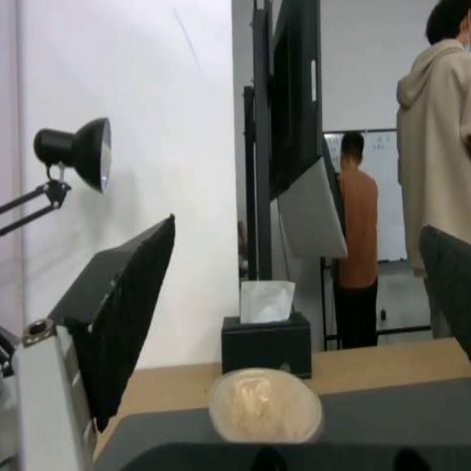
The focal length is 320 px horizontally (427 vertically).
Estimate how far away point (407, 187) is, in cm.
138.9
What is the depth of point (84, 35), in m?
0.82
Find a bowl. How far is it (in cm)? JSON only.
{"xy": [264, 405], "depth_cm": 51.1}
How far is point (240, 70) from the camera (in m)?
3.03
